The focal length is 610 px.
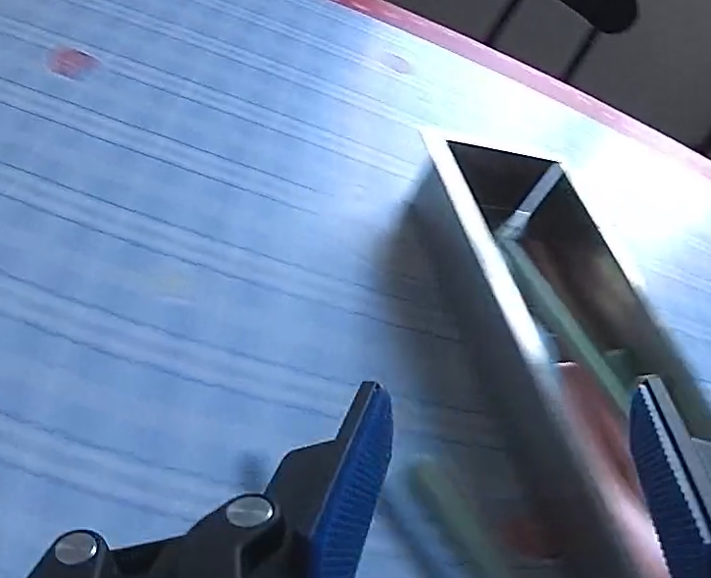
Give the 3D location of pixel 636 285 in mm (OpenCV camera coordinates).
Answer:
(139, -1, 277)

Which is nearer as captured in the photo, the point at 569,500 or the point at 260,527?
the point at 260,527

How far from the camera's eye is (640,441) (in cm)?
9.8

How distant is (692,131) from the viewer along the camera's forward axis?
51.91 inches

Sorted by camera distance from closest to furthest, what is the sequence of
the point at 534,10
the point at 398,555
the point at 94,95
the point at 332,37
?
1. the point at 398,555
2. the point at 94,95
3. the point at 332,37
4. the point at 534,10

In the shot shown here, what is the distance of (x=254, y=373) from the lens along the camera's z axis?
0.724ft

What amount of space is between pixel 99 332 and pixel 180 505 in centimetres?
6.7

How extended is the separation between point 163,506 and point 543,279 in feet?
0.738

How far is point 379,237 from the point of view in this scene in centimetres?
29.0

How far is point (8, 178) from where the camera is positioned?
0.739ft

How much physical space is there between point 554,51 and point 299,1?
0.915 metres

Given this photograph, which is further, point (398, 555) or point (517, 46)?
point (517, 46)

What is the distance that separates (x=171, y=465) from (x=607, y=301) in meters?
0.223

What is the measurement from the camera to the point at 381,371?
24.3 centimetres

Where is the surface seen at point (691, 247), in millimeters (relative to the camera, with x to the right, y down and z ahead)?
(257, -30, 415)

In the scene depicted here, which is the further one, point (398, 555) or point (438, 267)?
point (438, 267)

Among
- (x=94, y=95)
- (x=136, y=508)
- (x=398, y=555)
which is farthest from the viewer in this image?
(x=94, y=95)

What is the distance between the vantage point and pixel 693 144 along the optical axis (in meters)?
1.349

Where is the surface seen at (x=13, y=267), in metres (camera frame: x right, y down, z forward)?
(-0.132, -0.006, 0.204)

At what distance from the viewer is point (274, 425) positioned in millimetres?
210

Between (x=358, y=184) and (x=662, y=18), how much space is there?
1158 millimetres

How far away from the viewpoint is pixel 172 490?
18.2 cm

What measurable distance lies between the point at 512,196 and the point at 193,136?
180 mm
